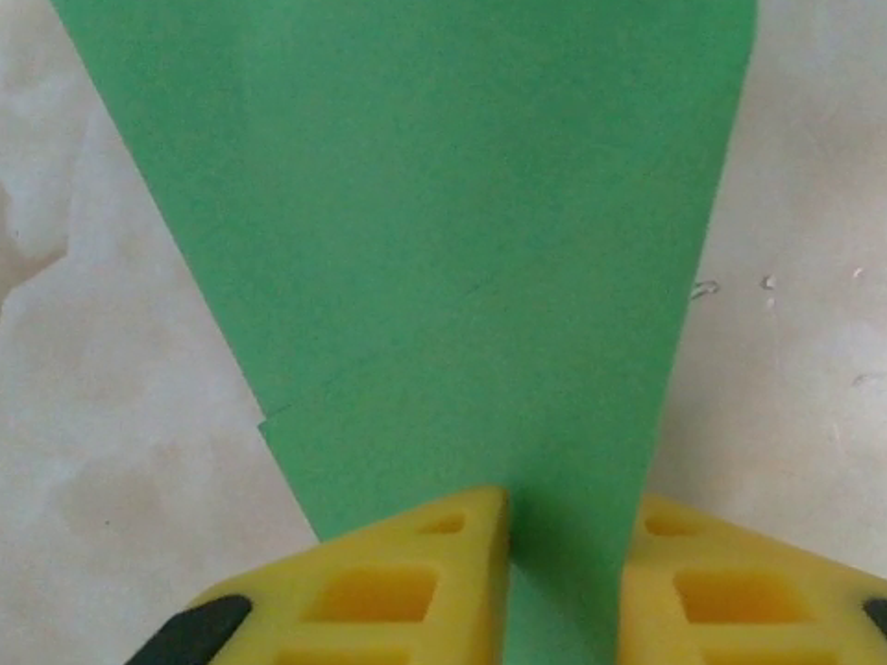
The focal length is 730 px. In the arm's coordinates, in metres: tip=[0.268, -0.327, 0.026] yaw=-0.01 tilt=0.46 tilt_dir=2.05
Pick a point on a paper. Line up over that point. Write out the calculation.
Paper: pixel (416, 60)
Where the gripper would land: (555, 524)
Gap right in the picture ≈ -0.023 m
Gap up in the picture ≈ 0.062 m
Picture right, in the arm's axes = (cos(yaw), sin(yaw)) = (cos(-0.01), sin(-0.01)) = (1.000, -0.010)
Picture up, in the arm's axes = (-sin(yaw), cos(yaw)) = (0.010, 1.000)
Move = gap right · picture right + gap up · picture up = -0.023 · (1.000, -0.010) + 0.062 · (0.010, 1.000) = (-0.022, 0.062) m
Goal = tip + move = (0.268, -0.327) + (-0.022, 0.062) = (0.246, -0.265) m
Distance to move = √((-0.022)² + 0.062²) = 0.066 m
Lined up to begin with (within 0.02 m)? 0.066 ≥ 0.02, so no
